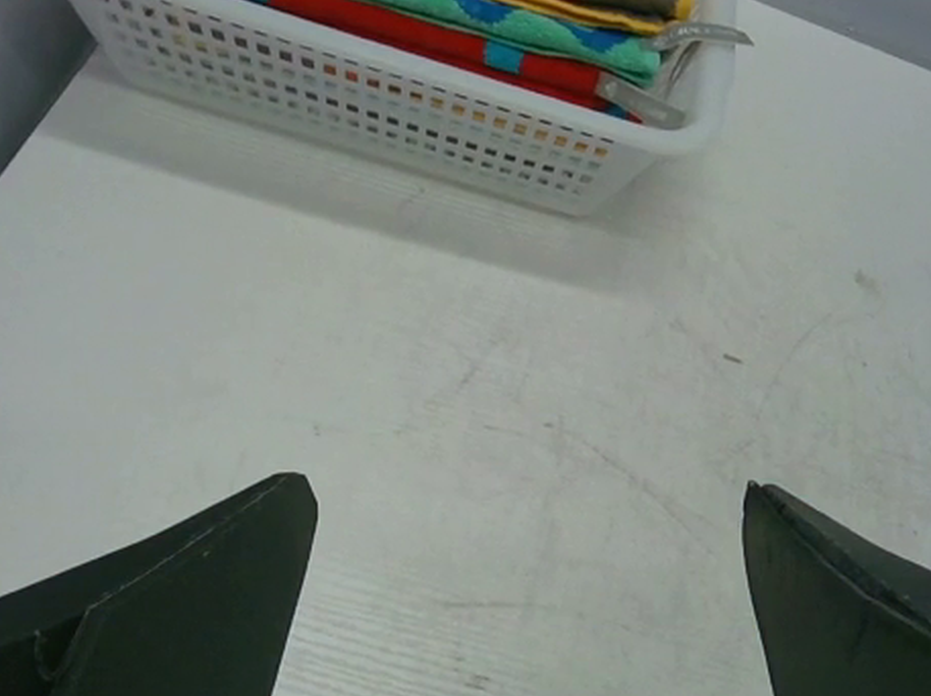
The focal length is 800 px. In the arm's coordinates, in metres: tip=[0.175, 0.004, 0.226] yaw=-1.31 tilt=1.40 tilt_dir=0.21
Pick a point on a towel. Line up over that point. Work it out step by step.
Towel: pixel (496, 55)
Going straight down, the gripper lands at: (400, 689)
Gap right in the picture: about 0.010 m
Gap up in the picture: about 0.300 m
Picture right, in the arm's axes = (cos(yaw), sin(yaw)) = (cos(-1.31), sin(-1.31)) = (0.258, -0.966)
Picture up, in the arm's axes = (-sin(yaw), cos(yaw)) = (0.966, 0.258)
Move = gap right * picture right + gap up * picture up = 0.010 * (0.258, -0.966) + 0.300 * (0.966, 0.258) = (0.292, 0.068) m
New position = tip + move = (0.175, 0.004) + (0.292, 0.068) = (0.467, 0.072) m
Length of the move = sqrt(0.292^2 + 0.068^2) = 0.300 m
Lined up to begin with (within 0.02 m)? 0.300 >= 0.02, so no
